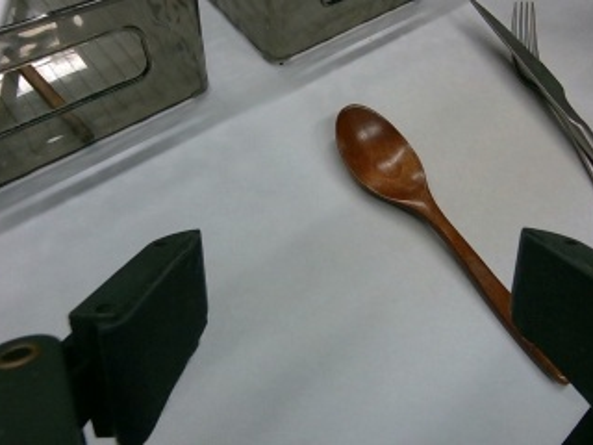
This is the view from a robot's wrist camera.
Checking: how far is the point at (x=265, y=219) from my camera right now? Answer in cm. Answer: 21.6
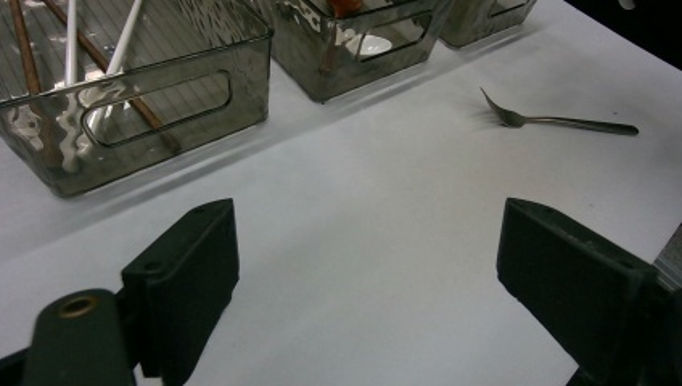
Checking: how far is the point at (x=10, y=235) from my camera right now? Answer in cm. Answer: 19.6
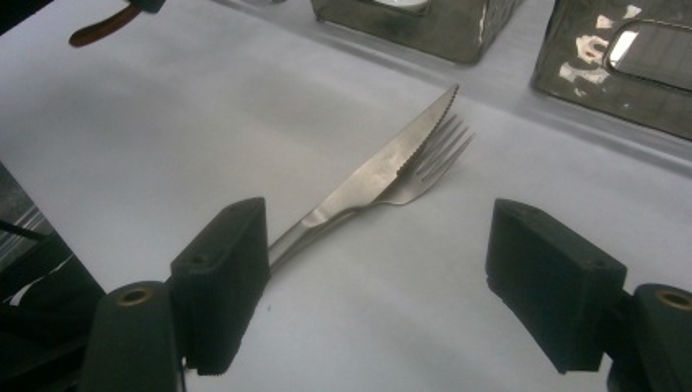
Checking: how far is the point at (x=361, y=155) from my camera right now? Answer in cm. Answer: 23.2
